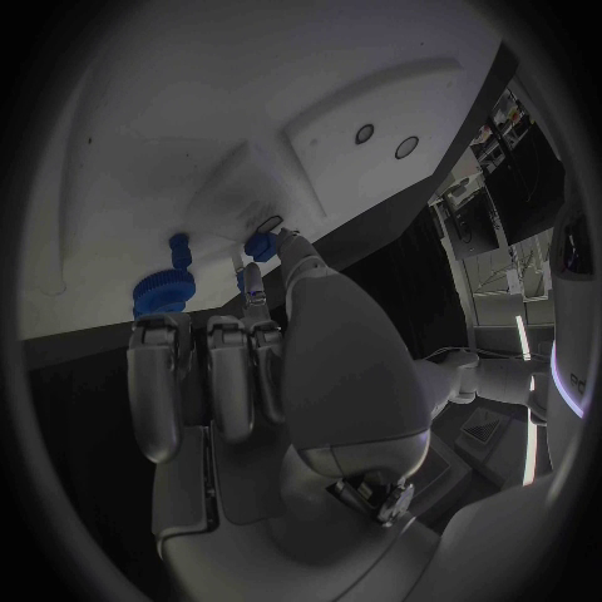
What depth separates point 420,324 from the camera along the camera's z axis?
3.436 feet

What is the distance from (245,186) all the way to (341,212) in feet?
0.39

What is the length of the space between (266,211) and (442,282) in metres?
1.41

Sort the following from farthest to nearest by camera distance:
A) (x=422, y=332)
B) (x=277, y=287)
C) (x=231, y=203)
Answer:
(x=422, y=332)
(x=277, y=287)
(x=231, y=203)

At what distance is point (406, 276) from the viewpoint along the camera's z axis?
1115 mm

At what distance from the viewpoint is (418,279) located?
1.07 m

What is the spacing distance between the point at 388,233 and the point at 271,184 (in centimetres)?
42.3

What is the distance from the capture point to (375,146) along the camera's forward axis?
0.284 feet

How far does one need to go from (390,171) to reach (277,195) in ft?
0.35

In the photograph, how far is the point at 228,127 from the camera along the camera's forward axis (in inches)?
2.08

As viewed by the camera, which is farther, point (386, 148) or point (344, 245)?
point (344, 245)

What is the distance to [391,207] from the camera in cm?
23.0

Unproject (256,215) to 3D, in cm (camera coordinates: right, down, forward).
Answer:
(-2.8, -4.7, 10.8)

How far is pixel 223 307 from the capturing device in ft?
1.06

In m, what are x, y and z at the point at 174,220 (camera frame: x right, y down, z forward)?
(-0.073, -0.038, 0.080)

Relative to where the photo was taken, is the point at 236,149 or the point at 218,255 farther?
the point at 218,255

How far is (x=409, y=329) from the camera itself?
3.558 feet

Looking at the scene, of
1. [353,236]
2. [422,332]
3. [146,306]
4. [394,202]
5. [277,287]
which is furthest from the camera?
[422,332]

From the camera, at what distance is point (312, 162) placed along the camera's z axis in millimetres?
85

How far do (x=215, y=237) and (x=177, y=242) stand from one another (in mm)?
30

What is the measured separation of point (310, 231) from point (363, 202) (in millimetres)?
65

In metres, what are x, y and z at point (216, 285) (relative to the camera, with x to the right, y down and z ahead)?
(-0.104, -0.015, 0.201)
